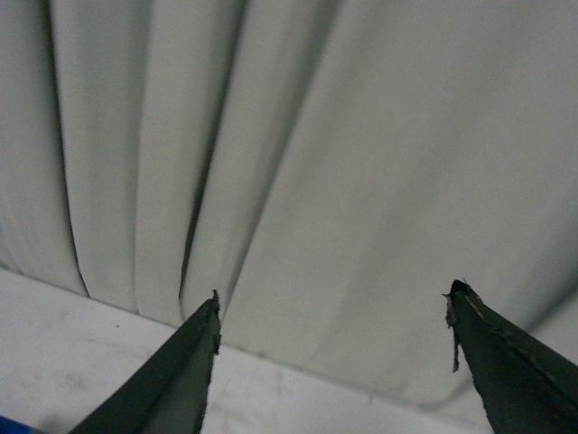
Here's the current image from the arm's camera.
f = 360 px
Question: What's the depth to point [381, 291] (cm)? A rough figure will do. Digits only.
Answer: 42

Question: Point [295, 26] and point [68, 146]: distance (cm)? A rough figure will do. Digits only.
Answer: 27

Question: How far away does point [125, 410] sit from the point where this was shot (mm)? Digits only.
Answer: 63

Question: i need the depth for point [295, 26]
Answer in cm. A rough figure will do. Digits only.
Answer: 29

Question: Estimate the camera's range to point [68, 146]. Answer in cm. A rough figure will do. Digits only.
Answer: 38

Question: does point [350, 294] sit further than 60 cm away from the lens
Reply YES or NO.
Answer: NO

